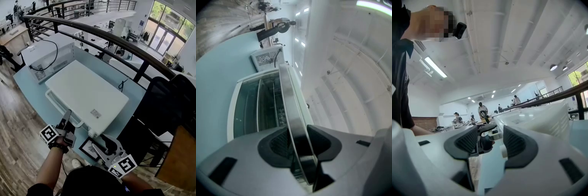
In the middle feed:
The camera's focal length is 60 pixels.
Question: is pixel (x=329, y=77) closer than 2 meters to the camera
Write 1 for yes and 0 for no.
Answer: 0

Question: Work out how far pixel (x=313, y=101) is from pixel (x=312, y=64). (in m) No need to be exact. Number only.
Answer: 3.6

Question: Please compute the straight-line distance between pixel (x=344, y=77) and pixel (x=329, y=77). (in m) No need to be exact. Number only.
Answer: 1.2

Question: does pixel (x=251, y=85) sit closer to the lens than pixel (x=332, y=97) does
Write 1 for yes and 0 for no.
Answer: 1

